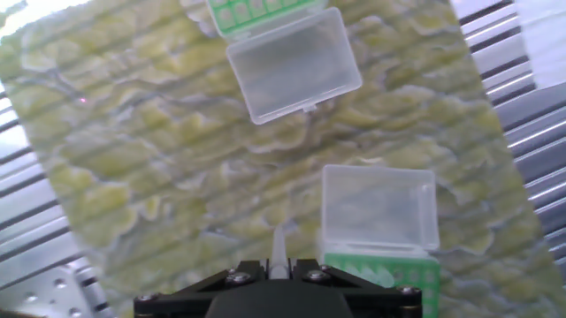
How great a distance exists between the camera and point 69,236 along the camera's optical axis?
0.558 meters

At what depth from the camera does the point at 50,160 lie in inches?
21.66

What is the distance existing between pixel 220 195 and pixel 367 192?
8.06 inches

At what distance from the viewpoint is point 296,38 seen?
540mm

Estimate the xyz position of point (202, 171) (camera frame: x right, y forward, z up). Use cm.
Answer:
(-11.6, 55.3, -2.3)

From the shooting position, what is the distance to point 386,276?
41.9cm

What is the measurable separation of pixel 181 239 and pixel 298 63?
29.4cm

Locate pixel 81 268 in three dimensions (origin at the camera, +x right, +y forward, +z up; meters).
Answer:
(-0.285, 0.562, -0.158)

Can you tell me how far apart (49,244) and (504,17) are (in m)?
0.699

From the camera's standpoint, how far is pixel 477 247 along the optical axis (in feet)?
1.849

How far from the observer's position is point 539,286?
56.8 centimetres

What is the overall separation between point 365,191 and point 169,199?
0.896ft

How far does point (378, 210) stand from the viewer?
557 mm

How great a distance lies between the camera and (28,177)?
55.2 centimetres

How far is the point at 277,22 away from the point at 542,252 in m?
0.485

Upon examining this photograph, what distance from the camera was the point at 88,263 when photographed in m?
0.561

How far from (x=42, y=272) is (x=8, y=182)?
13.4 cm

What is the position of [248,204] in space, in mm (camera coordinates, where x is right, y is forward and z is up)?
(-51, 558, -69)
